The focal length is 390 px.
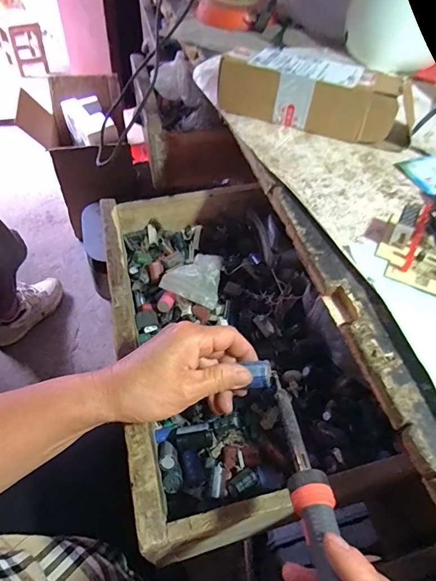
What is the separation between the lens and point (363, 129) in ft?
1.48

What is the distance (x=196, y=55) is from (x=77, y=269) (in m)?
0.94

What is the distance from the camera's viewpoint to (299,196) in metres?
0.39

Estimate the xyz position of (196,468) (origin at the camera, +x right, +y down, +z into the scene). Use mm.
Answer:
(-20, 165, 358)

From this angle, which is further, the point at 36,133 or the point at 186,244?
the point at 36,133

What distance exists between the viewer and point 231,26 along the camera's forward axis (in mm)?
729

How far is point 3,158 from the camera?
6.431ft

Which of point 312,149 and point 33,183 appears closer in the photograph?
point 312,149

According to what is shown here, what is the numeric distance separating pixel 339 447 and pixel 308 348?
0.345 ft

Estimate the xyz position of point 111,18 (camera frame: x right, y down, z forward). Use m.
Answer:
(-0.363, -0.924, 1.315)

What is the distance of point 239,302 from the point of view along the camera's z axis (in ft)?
1.47

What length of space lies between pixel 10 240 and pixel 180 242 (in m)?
0.74

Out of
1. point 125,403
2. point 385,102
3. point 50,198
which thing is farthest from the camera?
point 50,198

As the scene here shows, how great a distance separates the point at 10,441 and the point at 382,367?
27.1 cm

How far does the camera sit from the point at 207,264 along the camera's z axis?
46.1 cm

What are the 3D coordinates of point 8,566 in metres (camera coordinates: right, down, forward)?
(-0.168, 0.221, 0.311)

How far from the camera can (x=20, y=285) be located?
1197mm

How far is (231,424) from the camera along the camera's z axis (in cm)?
38.4

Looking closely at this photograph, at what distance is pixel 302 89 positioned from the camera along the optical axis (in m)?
0.45

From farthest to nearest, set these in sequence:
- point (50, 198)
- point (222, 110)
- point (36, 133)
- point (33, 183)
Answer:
point (33, 183) > point (50, 198) > point (36, 133) > point (222, 110)

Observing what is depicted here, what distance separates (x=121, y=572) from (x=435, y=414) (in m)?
0.38

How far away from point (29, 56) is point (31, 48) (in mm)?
43

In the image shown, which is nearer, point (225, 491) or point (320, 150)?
point (225, 491)
